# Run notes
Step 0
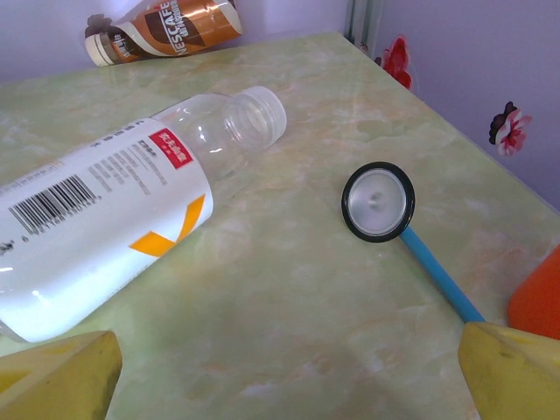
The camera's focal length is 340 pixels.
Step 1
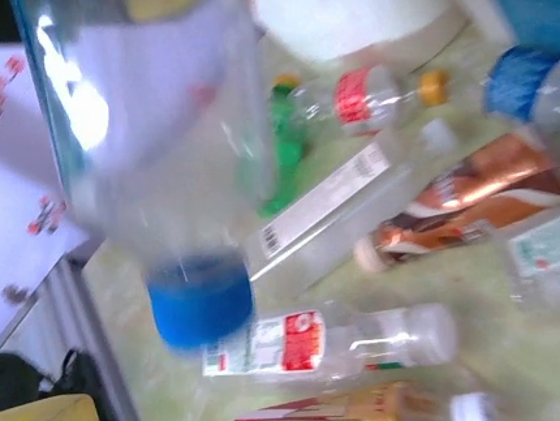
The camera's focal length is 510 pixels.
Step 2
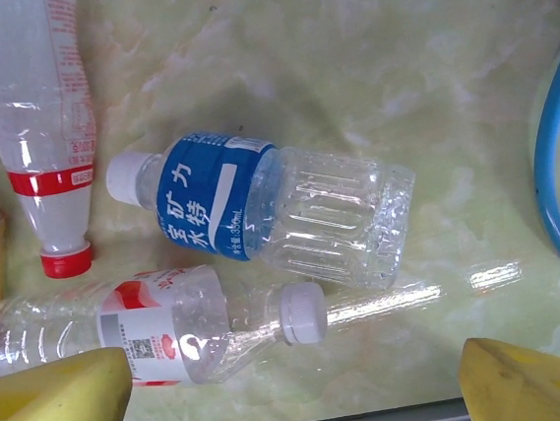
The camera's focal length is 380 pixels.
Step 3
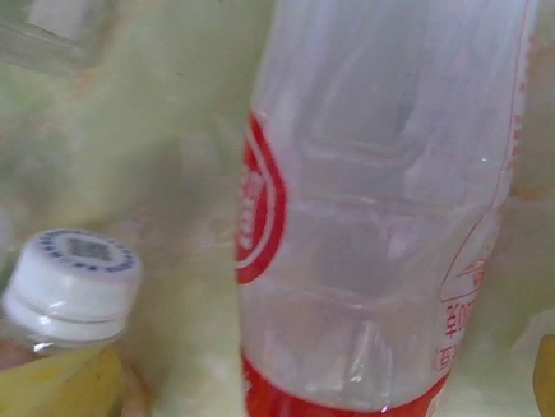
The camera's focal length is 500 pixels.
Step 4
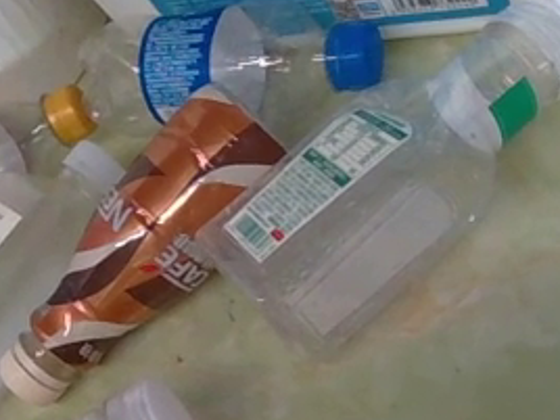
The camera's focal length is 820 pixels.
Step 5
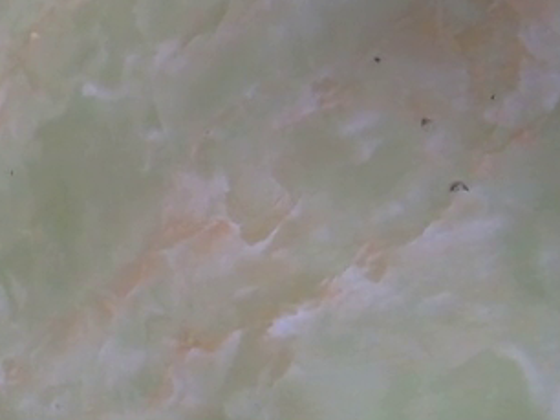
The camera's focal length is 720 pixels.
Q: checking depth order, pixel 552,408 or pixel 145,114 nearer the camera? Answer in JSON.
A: {"value": "pixel 552,408"}
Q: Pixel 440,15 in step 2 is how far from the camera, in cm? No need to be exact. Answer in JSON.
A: {"value_cm": 20}
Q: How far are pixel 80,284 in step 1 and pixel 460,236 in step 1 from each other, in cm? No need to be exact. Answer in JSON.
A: {"value_cm": 58}
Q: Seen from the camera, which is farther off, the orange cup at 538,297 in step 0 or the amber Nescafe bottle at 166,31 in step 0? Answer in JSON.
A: {"value": "amber Nescafe bottle"}
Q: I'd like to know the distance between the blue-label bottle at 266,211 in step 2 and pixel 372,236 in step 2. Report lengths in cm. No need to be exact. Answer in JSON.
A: {"value_cm": 5}
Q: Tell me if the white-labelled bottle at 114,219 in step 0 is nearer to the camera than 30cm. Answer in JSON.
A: {"value": true}
